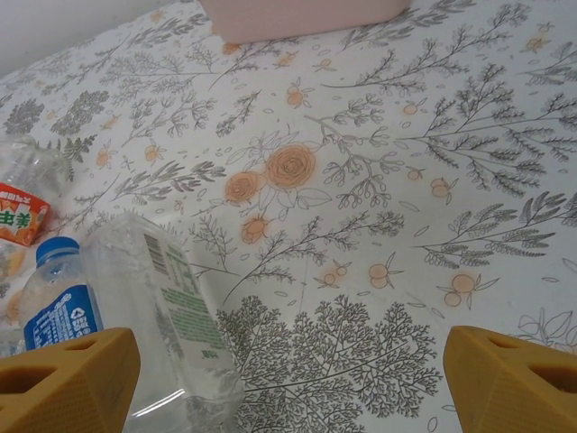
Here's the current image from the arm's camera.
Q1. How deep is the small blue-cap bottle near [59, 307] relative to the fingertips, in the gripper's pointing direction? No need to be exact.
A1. Roughly 97 mm.

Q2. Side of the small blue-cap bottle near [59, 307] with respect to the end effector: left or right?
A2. Left.

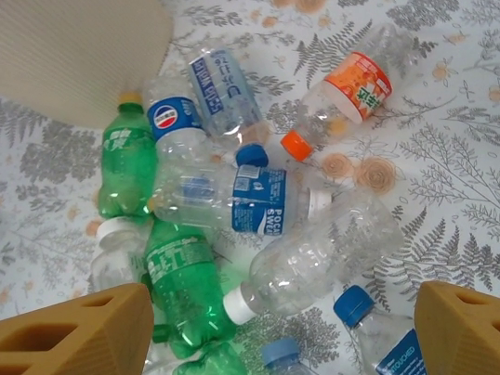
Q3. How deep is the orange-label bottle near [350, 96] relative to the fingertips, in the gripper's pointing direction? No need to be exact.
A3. Roughly 263 mm.

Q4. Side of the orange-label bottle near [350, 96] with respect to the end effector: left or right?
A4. Right.

